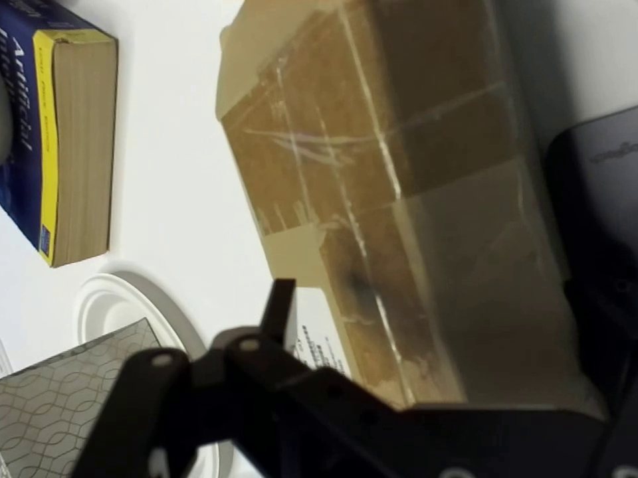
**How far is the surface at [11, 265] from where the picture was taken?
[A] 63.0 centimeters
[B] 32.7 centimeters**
[A]

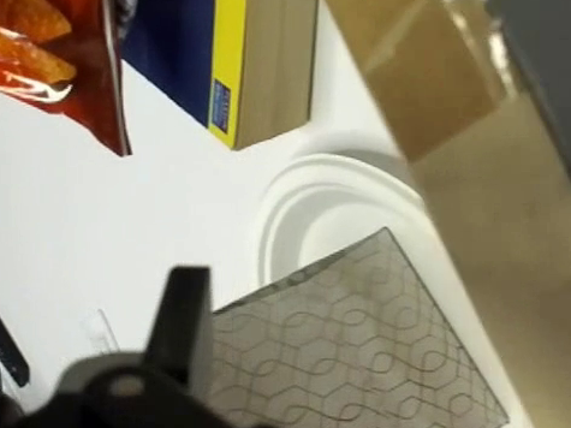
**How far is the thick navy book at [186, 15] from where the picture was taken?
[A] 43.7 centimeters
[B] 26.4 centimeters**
[A]

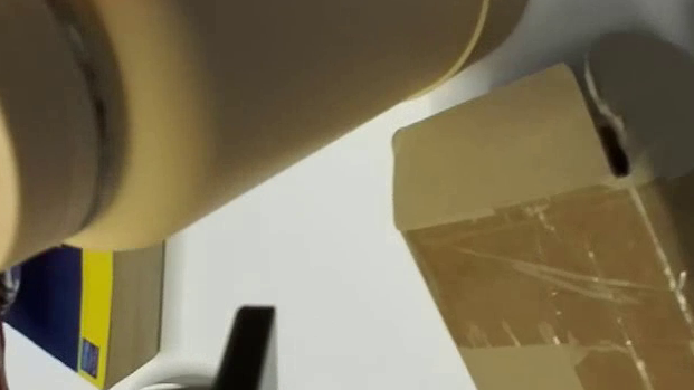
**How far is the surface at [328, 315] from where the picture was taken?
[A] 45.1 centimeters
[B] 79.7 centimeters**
[A]

